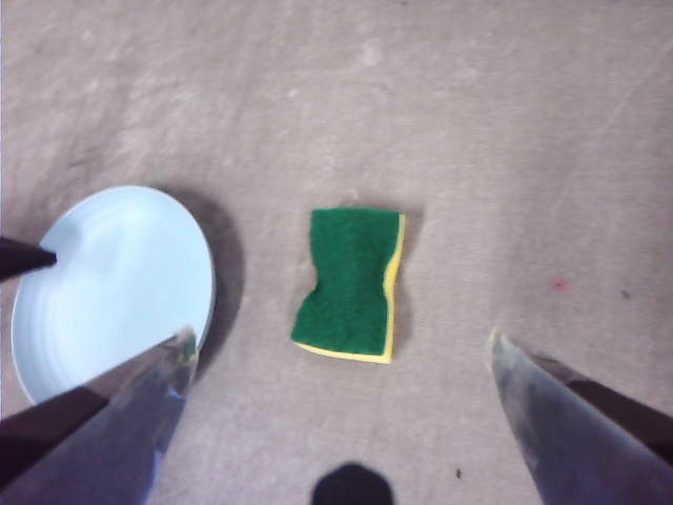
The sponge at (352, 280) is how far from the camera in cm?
It's roughly 31.3 cm from the lens.
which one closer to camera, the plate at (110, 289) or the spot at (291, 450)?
The spot at (291, 450) is closer to the camera.
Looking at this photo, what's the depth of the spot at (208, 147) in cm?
Approximately 43.4 cm.
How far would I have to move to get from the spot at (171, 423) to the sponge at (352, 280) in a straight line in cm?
I'd say 23.4 cm.
